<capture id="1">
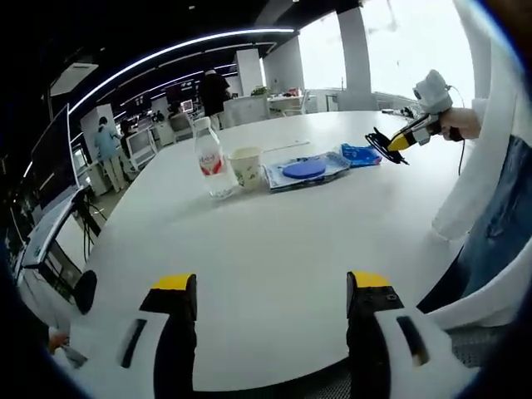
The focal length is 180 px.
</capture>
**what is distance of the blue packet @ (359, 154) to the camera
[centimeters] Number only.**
44.4

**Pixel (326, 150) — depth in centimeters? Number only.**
53.7

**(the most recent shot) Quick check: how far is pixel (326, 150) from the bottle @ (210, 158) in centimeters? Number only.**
37.4

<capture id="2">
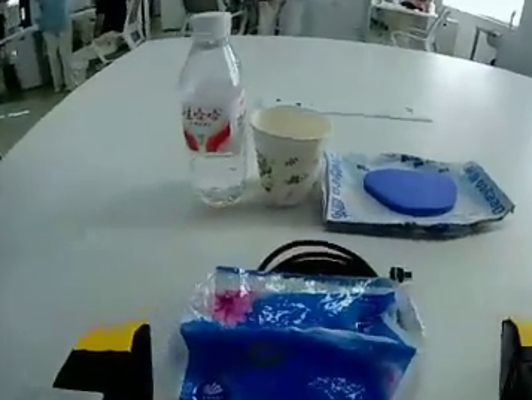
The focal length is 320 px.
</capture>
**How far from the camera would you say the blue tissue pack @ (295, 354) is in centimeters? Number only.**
16.5

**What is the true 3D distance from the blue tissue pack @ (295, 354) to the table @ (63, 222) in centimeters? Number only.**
28.0

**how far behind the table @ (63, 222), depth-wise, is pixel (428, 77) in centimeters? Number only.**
37.2

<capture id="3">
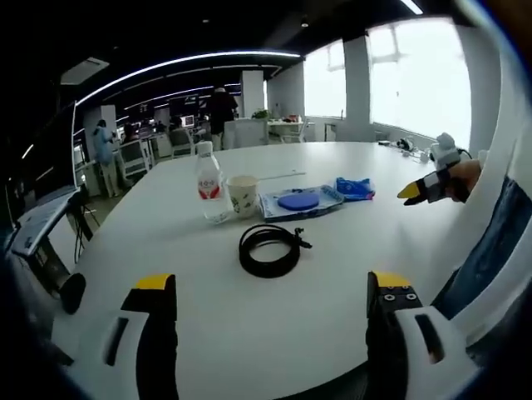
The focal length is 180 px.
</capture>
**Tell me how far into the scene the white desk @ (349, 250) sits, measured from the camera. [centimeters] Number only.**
28.8

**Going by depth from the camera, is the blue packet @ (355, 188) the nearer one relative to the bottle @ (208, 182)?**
no

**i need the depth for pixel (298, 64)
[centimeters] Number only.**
402.5

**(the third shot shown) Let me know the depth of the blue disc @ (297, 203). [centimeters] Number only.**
42.7

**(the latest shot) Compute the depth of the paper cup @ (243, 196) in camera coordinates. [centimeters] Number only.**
36.7

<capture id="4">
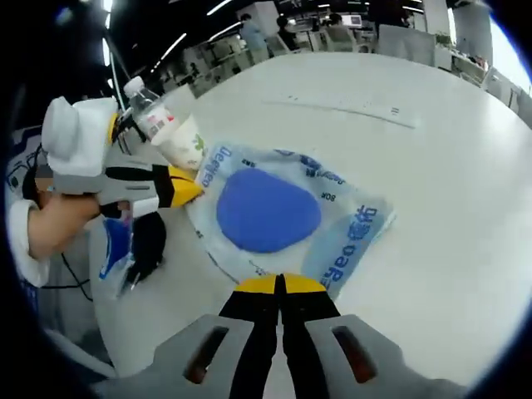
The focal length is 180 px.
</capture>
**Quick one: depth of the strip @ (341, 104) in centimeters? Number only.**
25.3

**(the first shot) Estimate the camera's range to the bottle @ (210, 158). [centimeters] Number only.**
32.1

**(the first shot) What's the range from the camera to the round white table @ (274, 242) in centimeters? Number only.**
26.1

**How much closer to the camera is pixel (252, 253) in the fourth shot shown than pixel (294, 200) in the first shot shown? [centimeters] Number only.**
20.4

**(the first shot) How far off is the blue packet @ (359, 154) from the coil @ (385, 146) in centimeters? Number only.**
14.5

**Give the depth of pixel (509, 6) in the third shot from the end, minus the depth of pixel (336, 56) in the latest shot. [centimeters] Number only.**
155.1

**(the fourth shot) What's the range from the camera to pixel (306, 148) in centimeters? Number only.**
20.6

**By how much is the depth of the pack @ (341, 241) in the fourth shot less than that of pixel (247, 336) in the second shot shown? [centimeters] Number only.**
5.0

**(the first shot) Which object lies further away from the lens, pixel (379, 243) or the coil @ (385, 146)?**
coil @ (385, 146)

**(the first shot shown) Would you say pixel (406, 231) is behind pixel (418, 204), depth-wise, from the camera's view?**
no

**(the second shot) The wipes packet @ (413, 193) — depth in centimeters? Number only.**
30.3

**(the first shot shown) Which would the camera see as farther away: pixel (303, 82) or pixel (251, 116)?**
pixel (303, 82)

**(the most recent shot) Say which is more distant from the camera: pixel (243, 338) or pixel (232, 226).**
pixel (232, 226)

